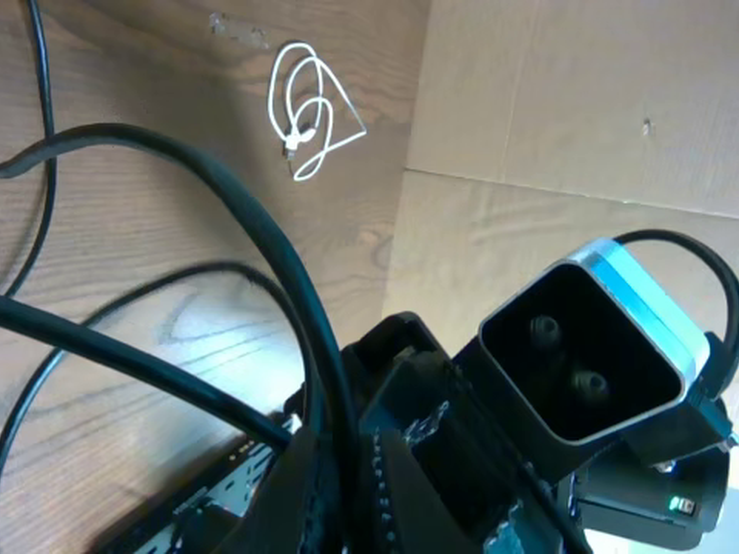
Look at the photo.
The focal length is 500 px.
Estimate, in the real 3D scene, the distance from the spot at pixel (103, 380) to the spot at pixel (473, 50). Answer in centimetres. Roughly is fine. 73 cm.
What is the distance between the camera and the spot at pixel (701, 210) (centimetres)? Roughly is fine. 74 cm.
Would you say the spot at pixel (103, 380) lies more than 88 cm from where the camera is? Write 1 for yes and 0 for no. 0
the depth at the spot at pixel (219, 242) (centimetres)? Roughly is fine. 46 cm.
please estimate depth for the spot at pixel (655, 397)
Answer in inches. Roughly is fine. 5 in.
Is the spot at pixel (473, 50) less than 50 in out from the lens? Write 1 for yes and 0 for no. 1
